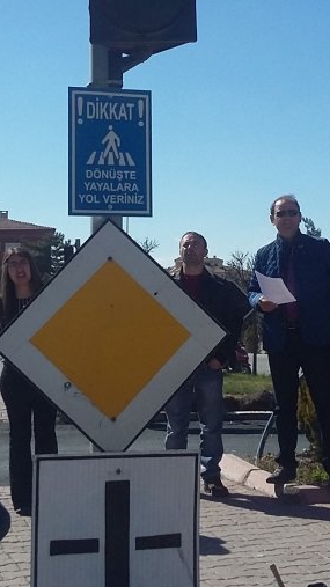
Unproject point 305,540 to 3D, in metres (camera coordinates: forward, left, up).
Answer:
(7.01, -0.82, -1.44)

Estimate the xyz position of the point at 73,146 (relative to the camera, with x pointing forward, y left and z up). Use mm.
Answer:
(4609, 368, 592)

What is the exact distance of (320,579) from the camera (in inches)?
240

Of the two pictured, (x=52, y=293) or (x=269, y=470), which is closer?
(x=52, y=293)

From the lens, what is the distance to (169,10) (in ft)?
14.8

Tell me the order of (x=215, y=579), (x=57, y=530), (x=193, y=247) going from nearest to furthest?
(x=57, y=530) → (x=215, y=579) → (x=193, y=247)

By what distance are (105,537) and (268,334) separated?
3.83 m

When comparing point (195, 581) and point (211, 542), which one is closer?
point (195, 581)

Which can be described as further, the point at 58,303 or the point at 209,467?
the point at 209,467

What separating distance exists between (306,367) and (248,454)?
3.24 m

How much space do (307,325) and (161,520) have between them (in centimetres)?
364

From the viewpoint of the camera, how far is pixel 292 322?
8030 millimetres

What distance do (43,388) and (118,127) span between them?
3.67ft

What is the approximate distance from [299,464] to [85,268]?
559cm

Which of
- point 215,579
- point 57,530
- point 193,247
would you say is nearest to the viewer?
point 57,530

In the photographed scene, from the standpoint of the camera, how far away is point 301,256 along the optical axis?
800cm

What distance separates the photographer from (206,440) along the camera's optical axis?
8411 mm

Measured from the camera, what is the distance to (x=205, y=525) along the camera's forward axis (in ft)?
24.6

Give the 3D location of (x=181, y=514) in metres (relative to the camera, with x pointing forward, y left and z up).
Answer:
(4.53, -0.06, -0.84)

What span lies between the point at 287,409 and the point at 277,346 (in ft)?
1.49

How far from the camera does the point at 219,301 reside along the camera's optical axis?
836 centimetres

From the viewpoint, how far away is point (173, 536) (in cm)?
451

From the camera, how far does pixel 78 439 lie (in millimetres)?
12410
